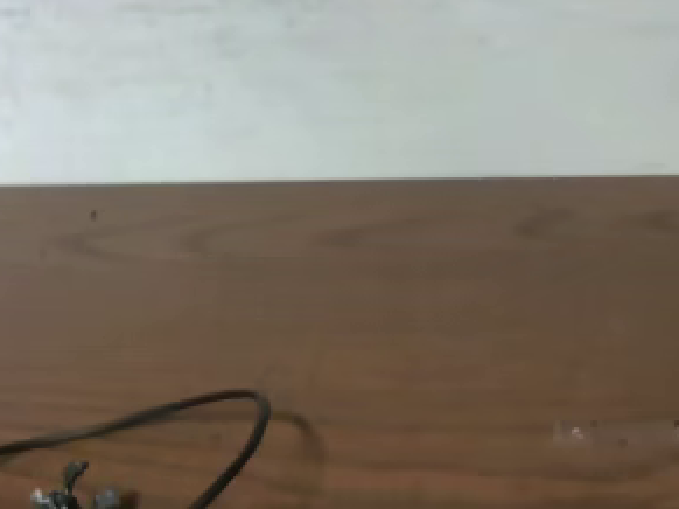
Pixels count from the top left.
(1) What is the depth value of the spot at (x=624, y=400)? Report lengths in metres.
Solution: 0.349 metres.
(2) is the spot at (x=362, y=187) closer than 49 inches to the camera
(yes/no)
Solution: Yes.
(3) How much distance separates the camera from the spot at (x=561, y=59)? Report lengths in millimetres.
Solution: 550 millimetres.
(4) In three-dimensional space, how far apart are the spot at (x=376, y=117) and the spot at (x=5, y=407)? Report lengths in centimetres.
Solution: 32.7 centimetres.
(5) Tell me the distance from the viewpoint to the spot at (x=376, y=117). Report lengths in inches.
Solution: 23.7 inches.
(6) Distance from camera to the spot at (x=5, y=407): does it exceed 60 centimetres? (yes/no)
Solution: No.
